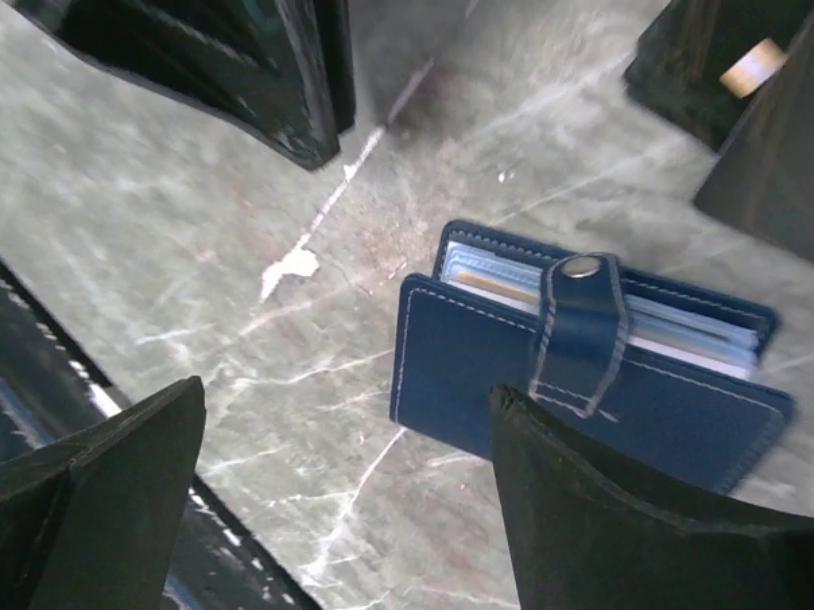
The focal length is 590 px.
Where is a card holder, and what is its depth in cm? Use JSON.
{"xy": [681, 416], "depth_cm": 15.8}
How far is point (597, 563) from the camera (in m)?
0.08
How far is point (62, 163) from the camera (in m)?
0.28
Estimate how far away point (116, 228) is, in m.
0.27
